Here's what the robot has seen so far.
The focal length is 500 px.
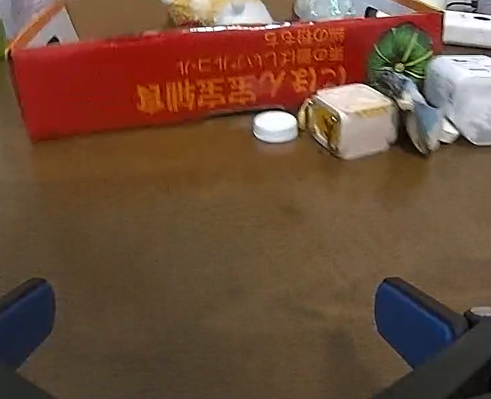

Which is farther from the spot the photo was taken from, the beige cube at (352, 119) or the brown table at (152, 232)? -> The beige cube
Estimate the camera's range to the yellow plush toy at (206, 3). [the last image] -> 46.7 centimetres
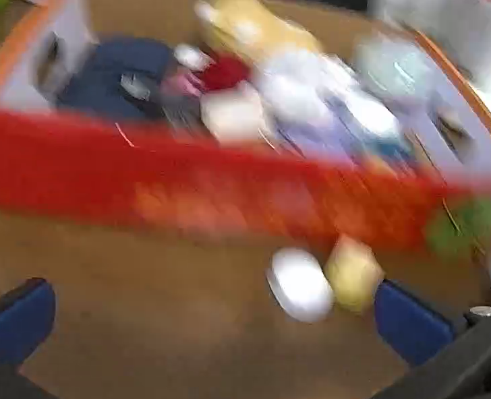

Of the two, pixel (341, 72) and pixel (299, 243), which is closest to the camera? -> Pixel (299, 243)
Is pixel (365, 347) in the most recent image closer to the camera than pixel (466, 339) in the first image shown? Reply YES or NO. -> NO
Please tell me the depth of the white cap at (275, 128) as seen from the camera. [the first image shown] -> 32.6 centimetres
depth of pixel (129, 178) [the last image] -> 24.8 centimetres
